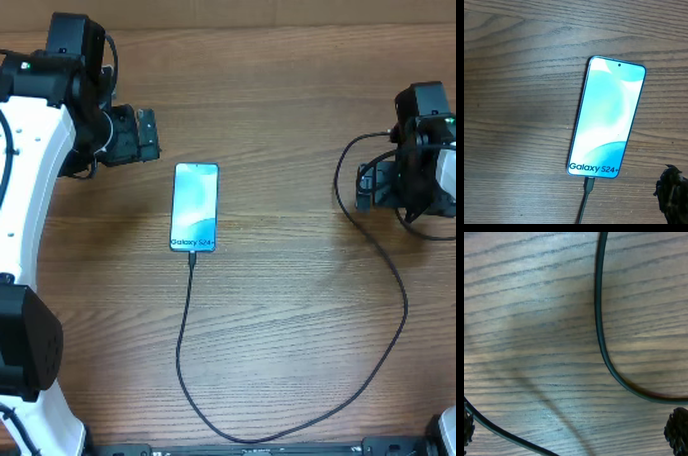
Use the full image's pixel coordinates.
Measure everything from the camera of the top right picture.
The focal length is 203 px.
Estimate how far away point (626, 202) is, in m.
0.307
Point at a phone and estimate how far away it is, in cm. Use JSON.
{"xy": [606, 118], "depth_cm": 25.9}
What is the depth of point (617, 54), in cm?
25.0
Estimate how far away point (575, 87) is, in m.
0.253
